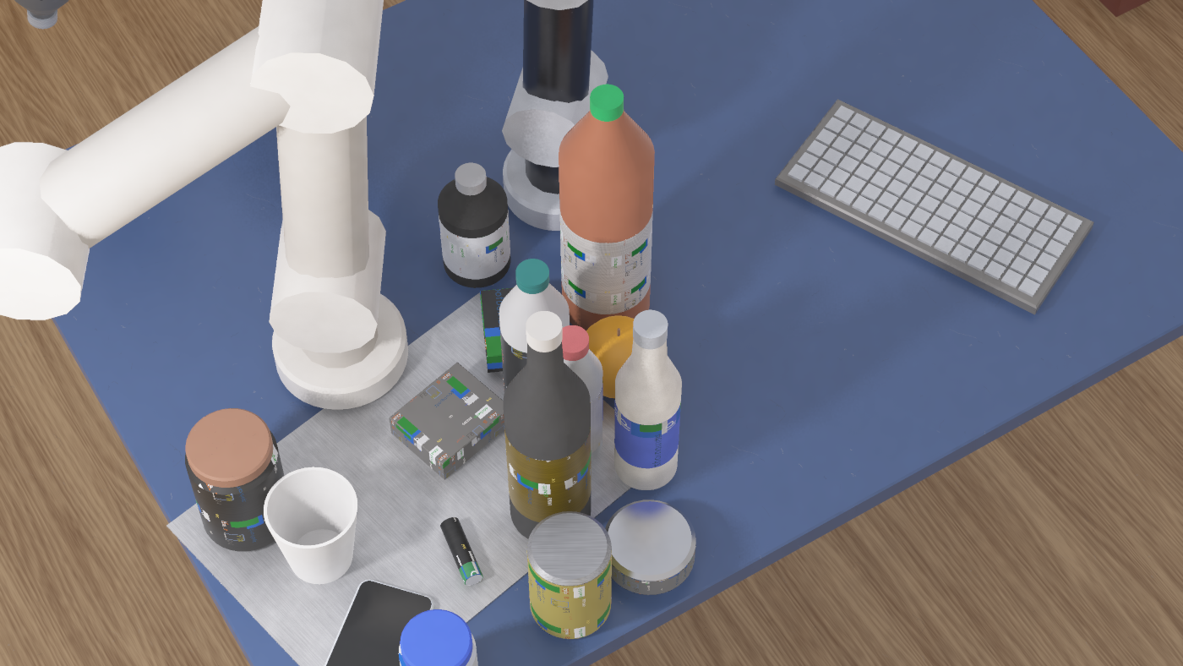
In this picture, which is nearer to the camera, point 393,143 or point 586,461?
point 586,461

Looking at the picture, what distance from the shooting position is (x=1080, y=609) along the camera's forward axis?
9.364 feet

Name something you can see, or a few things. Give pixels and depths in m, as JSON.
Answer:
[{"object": "keyboard", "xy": [935, 205], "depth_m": 2.221}]

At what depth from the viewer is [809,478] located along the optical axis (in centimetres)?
205.6

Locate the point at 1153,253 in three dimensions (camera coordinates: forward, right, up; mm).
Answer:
(2206, 572, 80)

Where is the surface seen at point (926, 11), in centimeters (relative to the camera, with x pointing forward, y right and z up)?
(239.8, 37.0, 35.5)

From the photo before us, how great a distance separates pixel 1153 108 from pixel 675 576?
1.687 m

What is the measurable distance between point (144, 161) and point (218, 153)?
59 millimetres

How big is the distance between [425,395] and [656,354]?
287 millimetres

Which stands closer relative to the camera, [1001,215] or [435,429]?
[435,429]

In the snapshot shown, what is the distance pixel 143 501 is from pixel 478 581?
1089mm

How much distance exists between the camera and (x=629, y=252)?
2.043 metres

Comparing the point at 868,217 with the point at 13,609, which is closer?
the point at 868,217

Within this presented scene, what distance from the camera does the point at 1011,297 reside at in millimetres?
2163

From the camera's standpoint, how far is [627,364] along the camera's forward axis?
1.926 meters

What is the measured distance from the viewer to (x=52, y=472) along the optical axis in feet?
9.774

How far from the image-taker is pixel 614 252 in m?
2.035

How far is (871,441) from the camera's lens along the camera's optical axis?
81.88 inches
